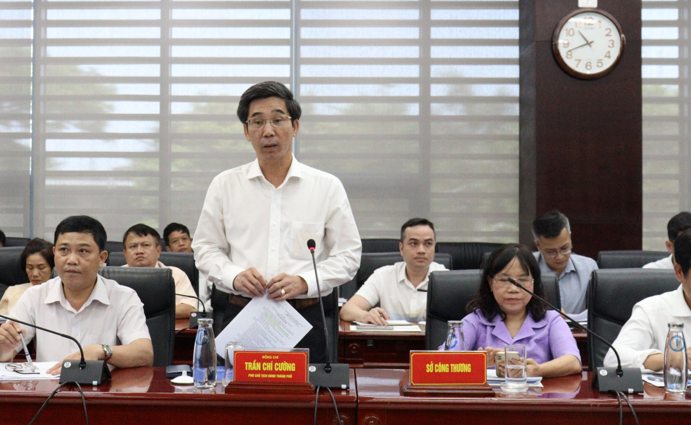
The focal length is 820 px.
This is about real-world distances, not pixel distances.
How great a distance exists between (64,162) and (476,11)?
10.3ft

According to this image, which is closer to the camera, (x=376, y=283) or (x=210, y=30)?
(x=376, y=283)

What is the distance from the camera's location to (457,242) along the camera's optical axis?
224 inches

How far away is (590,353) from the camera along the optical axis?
9.28ft

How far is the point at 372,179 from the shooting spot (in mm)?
5887

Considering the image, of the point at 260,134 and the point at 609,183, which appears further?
the point at 609,183

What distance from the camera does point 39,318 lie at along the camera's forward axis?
8.18 feet

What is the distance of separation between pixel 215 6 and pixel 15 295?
120 inches

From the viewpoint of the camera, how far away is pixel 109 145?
5.83 metres

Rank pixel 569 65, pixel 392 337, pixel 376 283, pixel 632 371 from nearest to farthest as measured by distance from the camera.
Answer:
pixel 632 371, pixel 392 337, pixel 376 283, pixel 569 65

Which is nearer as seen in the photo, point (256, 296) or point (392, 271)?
point (256, 296)

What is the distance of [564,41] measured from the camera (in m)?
5.25

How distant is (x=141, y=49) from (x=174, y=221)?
4.17ft

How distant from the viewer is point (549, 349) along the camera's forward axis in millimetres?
2507

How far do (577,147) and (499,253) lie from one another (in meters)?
2.98

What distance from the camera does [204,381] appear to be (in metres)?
1.91

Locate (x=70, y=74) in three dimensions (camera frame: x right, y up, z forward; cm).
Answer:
(-199, 101, 579)

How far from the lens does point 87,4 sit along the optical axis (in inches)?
227

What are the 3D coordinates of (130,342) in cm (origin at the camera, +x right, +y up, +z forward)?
(-64, -39, 240)

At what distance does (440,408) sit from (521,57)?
4313mm

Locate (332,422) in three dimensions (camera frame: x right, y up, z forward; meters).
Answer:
(-0.03, -0.46, 1.79)

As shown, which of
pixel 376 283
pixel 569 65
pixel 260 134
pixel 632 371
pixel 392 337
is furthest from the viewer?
pixel 569 65

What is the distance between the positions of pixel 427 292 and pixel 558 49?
9.26ft
